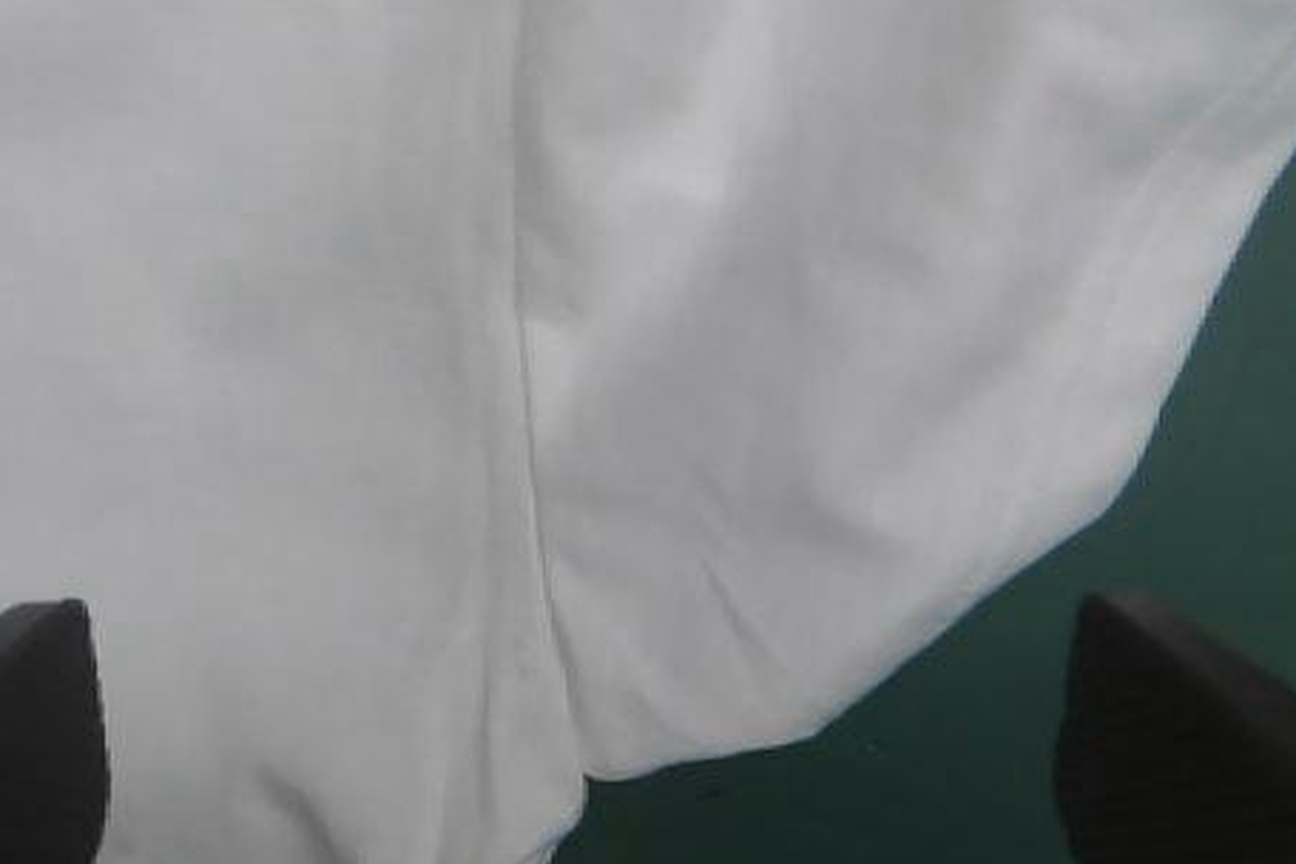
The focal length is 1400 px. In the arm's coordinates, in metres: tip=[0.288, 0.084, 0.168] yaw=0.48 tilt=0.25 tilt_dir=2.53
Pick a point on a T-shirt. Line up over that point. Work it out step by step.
T-shirt: pixel (518, 225)
Going straight down, the gripper lands at: (635, 458)
Error right in the picture ≈ -0.018 m
Error up in the picture ≈ 0.035 m
Picture right, in the arm's axes = (cos(yaw), sin(yaw)) = (cos(0.48), sin(0.48)) = (0.887, 0.462)
Picture up, in the arm's axes = (-sin(yaw), cos(yaw)) = (-0.462, 0.887)
Move = error right × picture right + error up × picture up = -0.018 × (0.887, 0.462) + 0.035 × (-0.462, 0.887) = (-0.032, 0.023) m
Goal = tip + move = (0.288, 0.084) + (-0.032, 0.023) = (0.256, 0.107) m
Distance to move = √((-0.032)² + 0.023²) = 0.039 m
Lined up before moving (within 0.02 m)? 0.039 ≥ 0.02, so no
